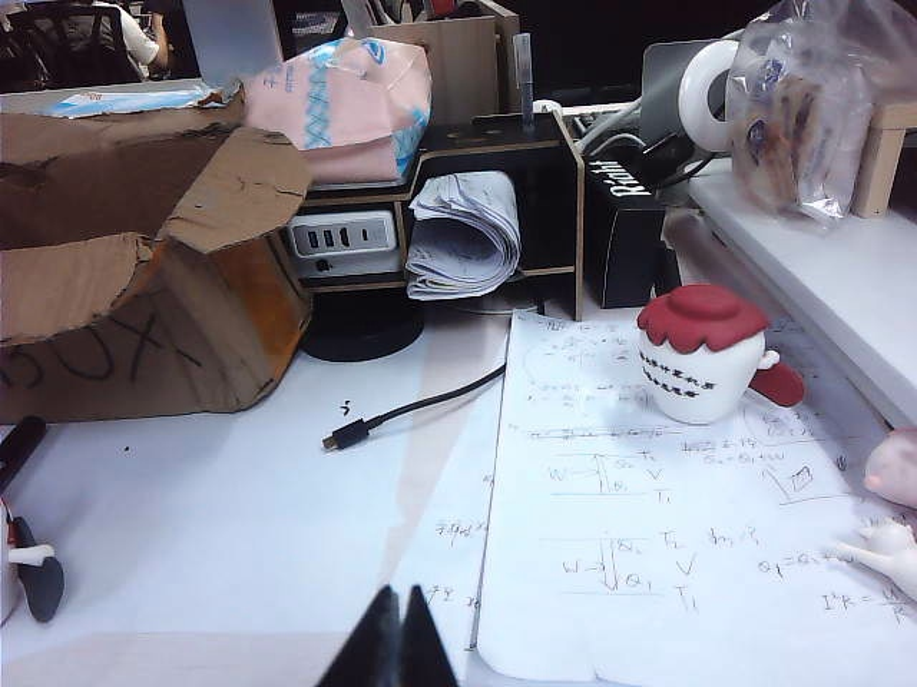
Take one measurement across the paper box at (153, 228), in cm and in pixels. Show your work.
Real size: about 19.5 cm
Edge pixels: (152, 111), (156, 413)
Apparent size = sqrt((156 - 152)^2 + (413 - 111)^2) = 302 px
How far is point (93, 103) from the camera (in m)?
0.515
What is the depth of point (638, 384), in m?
0.417
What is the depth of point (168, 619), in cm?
28.3
